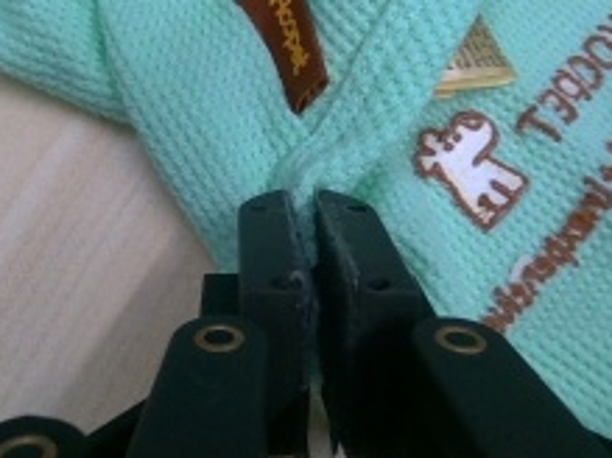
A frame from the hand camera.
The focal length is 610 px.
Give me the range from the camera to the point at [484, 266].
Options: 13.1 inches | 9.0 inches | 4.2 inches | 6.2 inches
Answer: 4.2 inches
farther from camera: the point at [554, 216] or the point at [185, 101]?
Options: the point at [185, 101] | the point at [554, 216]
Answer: the point at [554, 216]
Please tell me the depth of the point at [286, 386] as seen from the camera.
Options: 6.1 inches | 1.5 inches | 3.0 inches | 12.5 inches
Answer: 3.0 inches
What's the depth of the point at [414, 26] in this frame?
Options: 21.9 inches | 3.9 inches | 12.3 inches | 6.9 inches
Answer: 3.9 inches
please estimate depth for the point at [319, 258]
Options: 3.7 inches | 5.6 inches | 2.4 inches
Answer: 3.7 inches
